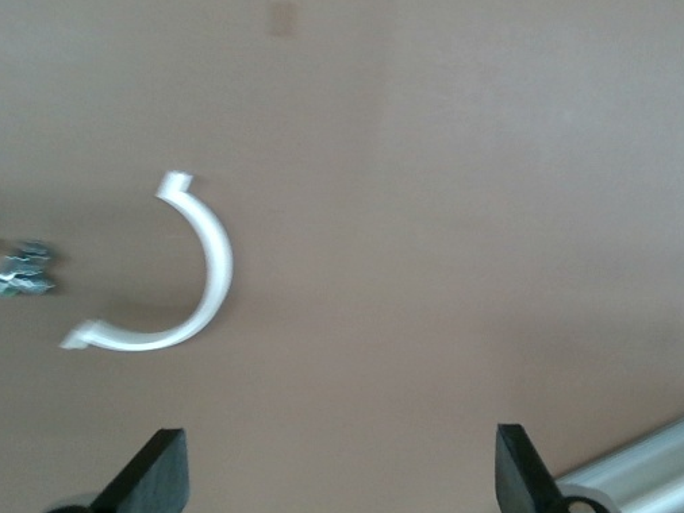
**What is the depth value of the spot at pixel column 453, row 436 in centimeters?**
57.2 cm

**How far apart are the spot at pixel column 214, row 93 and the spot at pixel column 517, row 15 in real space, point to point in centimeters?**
29.3 cm

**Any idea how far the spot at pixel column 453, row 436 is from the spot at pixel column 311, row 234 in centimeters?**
27.3 cm

